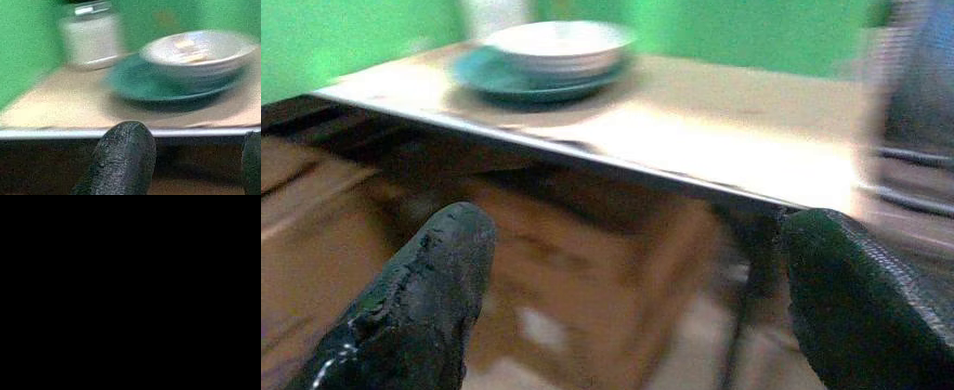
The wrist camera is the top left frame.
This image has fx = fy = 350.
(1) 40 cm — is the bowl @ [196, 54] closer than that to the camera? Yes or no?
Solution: No.
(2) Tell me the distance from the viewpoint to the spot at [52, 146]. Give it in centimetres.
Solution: 47.3 cm.
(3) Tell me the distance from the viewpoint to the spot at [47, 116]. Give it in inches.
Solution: 20.8 in.
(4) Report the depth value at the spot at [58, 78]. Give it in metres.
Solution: 0.667 m.
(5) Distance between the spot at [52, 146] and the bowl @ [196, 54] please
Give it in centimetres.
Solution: 26.0 cm.
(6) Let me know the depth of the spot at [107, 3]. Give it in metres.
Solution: 0.672 m.
